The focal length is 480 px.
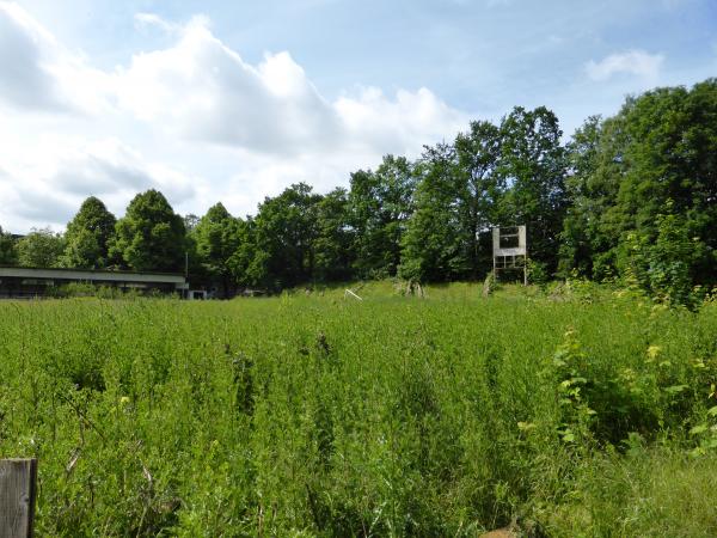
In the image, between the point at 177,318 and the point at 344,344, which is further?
the point at 177,318

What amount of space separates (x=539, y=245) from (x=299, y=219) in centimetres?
2661

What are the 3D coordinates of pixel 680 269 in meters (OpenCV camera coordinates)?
(5.90, 0.01, 8.81)

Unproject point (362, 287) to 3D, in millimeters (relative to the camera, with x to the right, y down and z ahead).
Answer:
(366, 1619, 42031)

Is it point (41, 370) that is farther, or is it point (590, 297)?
point (590, 297)

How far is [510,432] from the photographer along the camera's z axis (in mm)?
4238

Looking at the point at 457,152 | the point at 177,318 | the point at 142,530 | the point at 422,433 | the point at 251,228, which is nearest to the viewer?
the point at 142,530

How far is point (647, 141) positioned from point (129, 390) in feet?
103

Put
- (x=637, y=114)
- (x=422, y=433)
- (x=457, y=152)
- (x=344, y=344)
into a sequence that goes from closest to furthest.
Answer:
(x=422, y=433), (x=344, y=344), (x=637, y=114), (x=457, y=152)

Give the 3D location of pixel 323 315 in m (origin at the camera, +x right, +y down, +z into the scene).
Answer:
(-0.71, 0.92, 9.64)

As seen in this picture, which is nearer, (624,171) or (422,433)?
(422,433)

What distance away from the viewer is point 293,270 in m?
53.0

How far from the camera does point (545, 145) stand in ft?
125

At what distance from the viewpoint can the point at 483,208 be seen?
37.9 meters

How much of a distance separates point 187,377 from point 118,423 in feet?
5.73

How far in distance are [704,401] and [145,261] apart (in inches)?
2064

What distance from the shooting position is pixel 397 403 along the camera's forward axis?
4.14m

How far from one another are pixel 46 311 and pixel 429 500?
33.7 feet

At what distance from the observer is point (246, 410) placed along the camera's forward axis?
4.99 metres

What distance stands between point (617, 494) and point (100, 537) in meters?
3.28

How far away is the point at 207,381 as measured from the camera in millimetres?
5461

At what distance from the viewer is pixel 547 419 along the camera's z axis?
13.4 feet

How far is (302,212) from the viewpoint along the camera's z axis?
5397cm
